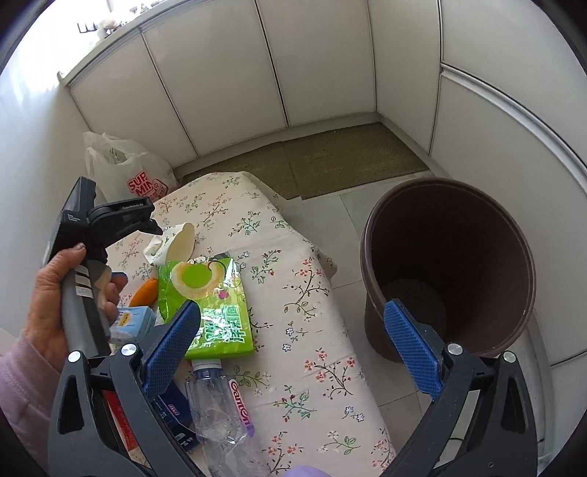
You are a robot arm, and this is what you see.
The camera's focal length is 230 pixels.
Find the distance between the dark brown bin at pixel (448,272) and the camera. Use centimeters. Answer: 39 centimeters
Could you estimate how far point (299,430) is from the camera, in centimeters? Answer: 17 centimeters
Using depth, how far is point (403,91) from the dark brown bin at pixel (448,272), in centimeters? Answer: 62 centimeters
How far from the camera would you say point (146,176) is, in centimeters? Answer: 71 centimeters
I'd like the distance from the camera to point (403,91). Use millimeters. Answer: 595 millimeters
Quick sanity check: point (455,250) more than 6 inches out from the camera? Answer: yes
